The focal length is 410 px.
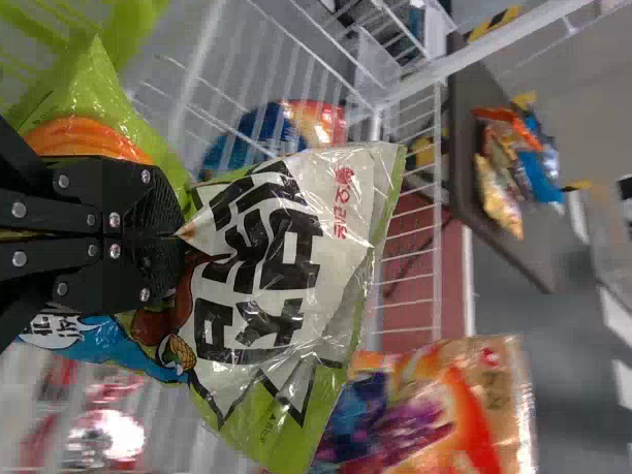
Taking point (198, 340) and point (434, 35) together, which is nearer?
point (198, 340)

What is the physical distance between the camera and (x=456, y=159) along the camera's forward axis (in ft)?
3.799

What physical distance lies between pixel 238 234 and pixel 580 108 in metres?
2.080

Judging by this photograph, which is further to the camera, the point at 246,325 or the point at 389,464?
the point at 389,464

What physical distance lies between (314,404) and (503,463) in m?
0.177

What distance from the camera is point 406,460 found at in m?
0.264

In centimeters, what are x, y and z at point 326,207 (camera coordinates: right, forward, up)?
(0.5, 18.2, 1.3)

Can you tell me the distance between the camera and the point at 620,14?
58.83 inches

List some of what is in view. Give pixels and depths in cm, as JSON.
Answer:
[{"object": "green bag", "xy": [286, 266], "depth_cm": 16.7}]

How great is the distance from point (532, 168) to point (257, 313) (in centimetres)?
152.1

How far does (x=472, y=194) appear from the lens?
3.823 feet

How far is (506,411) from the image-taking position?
0.917 ft

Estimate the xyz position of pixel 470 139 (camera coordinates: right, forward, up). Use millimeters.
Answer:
(476, 1243, 301)

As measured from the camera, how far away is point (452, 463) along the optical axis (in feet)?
0.857

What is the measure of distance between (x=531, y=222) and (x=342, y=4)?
1.642 meters

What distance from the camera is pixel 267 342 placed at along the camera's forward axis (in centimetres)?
16.5

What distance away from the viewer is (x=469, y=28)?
2236 millimetres

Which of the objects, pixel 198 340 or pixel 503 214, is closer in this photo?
pixel 198 340
